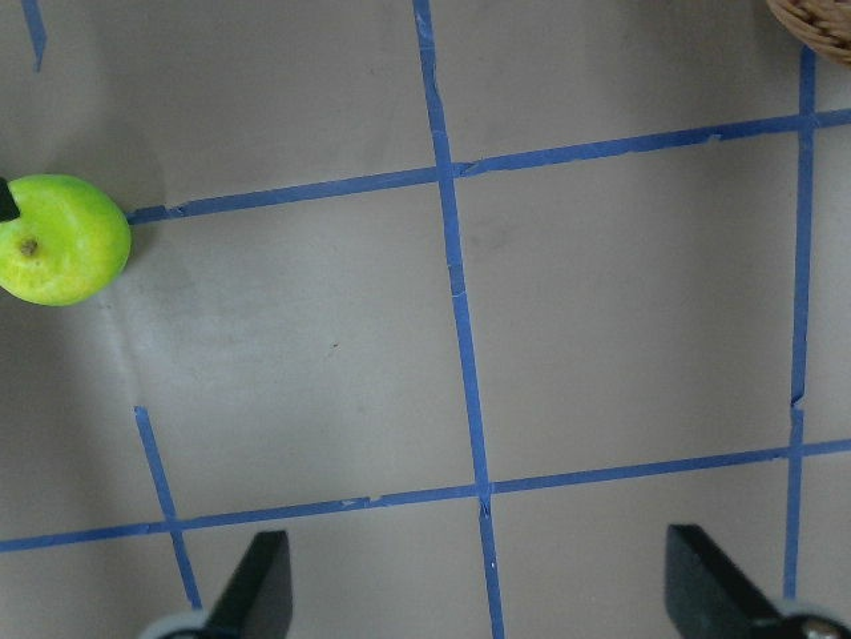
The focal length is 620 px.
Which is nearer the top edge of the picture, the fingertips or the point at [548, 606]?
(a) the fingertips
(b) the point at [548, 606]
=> (a)
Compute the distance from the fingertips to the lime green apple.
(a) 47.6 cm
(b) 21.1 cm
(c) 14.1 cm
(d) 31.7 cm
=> (d)
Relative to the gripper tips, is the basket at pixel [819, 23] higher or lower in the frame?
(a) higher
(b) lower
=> (a)
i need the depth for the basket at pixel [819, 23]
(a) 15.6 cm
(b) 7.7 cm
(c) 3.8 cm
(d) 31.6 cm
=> (d)
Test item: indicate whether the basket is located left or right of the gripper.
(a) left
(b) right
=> (b)
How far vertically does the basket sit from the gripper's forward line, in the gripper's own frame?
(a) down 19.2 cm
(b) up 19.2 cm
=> (b)
